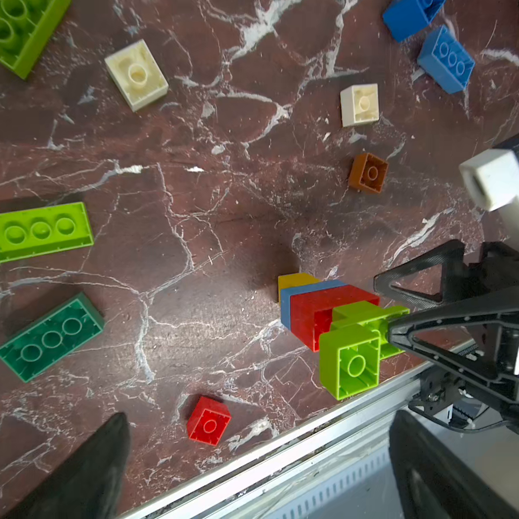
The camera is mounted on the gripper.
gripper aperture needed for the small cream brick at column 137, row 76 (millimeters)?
32 mm
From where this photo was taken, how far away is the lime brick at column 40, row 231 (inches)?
It's roughly 8.6 in from the lens.
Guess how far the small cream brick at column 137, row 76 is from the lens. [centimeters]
Around 21.4 cm.
